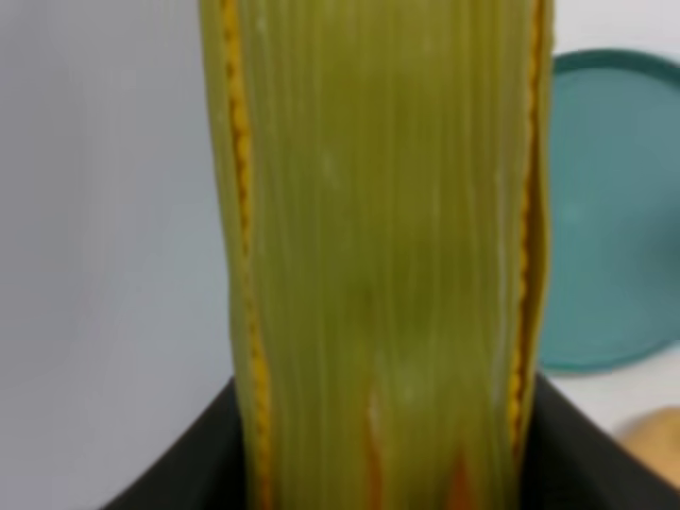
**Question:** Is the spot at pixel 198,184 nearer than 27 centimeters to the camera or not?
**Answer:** No

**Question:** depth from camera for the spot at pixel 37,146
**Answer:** Approx. 37.0 centimeters

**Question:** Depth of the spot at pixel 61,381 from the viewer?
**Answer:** Approx. 39.1 centimeters

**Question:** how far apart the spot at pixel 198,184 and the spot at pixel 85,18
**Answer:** Approx. 11.4 centimeters

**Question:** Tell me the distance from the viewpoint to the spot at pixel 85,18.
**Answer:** Approx. 37.9 centimeters

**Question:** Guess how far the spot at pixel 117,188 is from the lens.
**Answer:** Approx. 38.1 centimeters

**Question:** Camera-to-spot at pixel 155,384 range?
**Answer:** Approx. 41.1 centimeters

